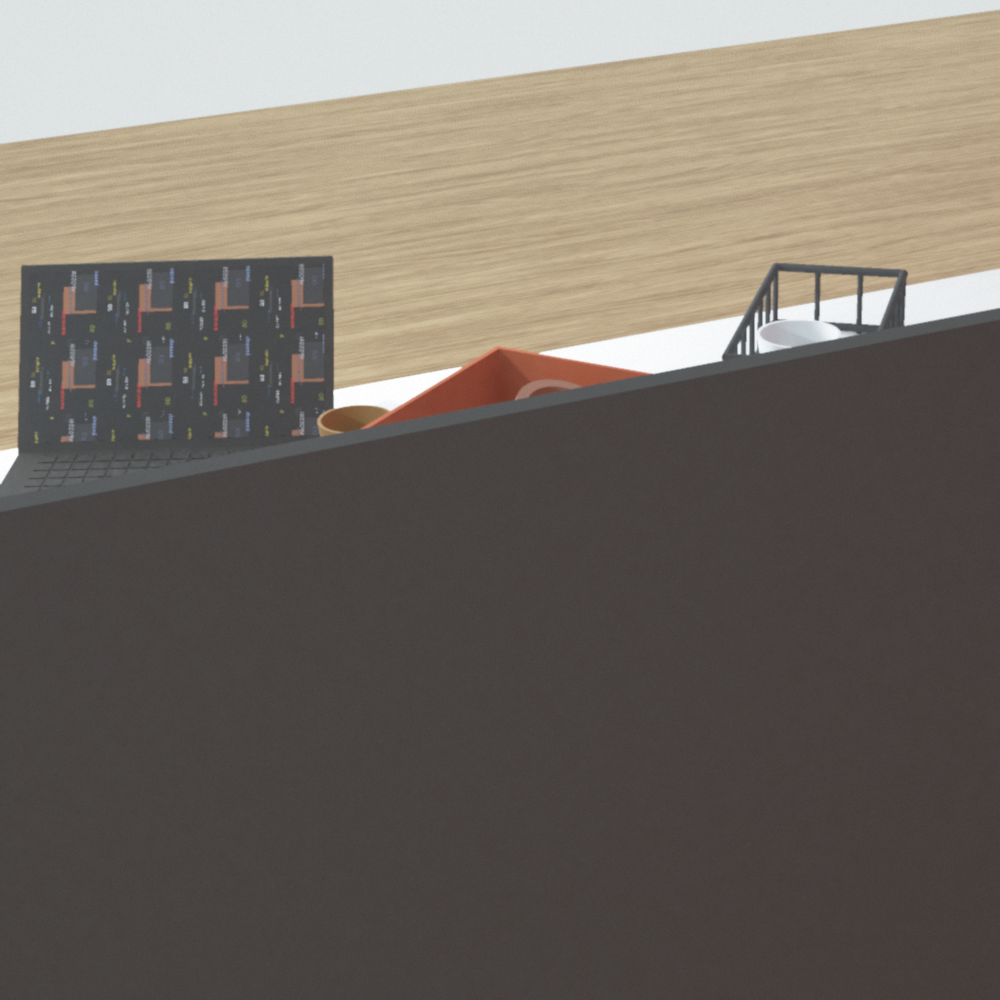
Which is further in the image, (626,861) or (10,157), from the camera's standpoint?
(10,157)

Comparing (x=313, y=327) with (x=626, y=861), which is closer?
(x=626, y=861)

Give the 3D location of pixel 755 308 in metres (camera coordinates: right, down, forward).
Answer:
(0.269, -0.202, 2.189)

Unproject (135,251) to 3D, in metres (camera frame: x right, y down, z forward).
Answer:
(-0.895, -0.610, 5.107)

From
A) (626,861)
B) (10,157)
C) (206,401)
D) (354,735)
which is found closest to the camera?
(354,735)

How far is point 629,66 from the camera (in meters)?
6.70

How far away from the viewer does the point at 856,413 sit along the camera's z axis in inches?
54.52

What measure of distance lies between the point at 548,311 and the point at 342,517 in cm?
335.3

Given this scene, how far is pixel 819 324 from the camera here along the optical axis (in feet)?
6.96

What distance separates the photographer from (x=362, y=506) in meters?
1.27

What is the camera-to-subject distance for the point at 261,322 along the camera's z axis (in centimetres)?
208.6

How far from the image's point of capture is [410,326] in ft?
14.87

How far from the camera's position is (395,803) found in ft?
4.46

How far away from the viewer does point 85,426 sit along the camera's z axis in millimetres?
2075

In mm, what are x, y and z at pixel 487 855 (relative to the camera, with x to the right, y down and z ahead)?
(-8, 240, 1405)

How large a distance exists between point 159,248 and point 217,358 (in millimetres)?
3127

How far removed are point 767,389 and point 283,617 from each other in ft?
1.14

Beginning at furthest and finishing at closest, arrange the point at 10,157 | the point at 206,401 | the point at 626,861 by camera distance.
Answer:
the point at 10,157 > the point at 206,401 > the point at 626,861

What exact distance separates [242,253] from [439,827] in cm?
381.2

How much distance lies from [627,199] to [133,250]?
1.26 metres

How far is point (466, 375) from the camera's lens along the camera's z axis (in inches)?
76.34

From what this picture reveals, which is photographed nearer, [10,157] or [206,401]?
[206,401]

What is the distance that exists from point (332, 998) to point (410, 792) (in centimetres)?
15.9
